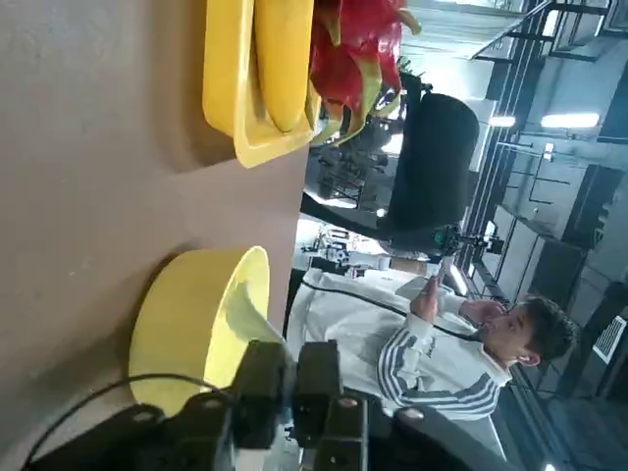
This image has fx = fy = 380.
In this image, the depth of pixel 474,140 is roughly 111.5 cm.
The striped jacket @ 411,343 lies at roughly 117.9 cm from the camera.
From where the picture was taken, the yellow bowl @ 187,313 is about 18.4 cm away.
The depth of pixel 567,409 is 423.7 cm.
